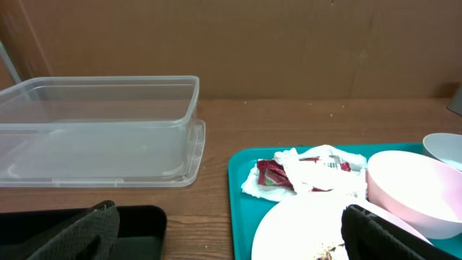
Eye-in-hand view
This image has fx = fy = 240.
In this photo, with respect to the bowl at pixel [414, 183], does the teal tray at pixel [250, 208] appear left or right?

left

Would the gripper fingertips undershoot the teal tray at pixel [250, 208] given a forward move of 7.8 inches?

no

